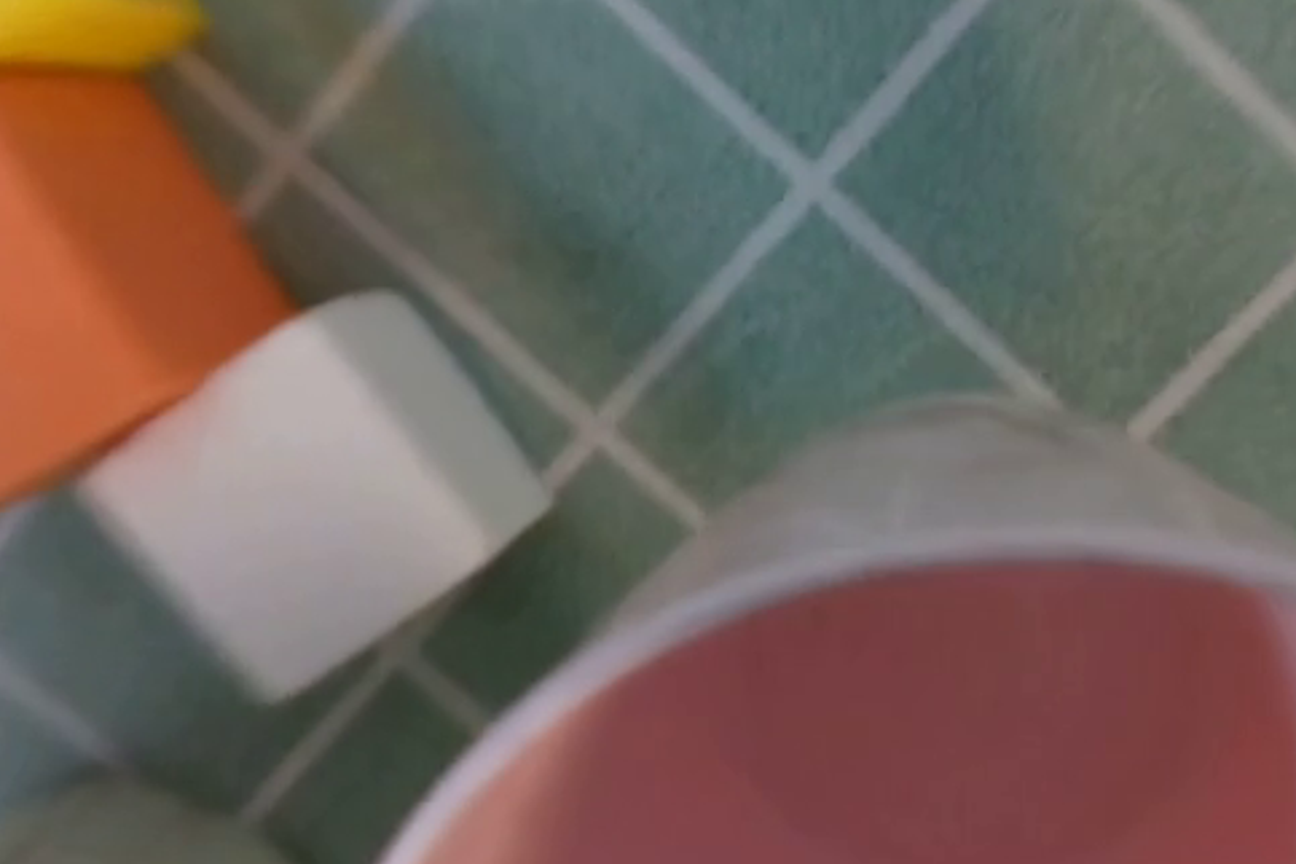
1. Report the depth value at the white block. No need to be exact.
About 7 inches.
